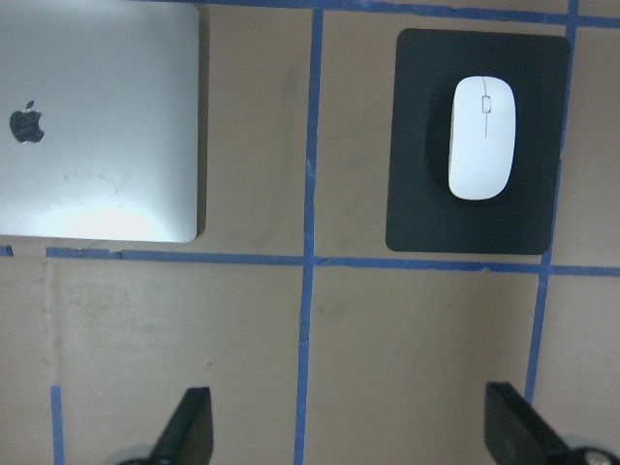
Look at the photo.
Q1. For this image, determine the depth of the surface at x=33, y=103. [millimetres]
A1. 399 mm

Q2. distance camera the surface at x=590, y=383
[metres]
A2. 0.47 m

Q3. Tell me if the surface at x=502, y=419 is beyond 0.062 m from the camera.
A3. yes

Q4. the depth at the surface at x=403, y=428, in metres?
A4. 0.47 m

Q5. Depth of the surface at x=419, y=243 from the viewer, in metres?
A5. 0.44 m

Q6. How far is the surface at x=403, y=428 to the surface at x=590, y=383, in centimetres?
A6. 20 cm

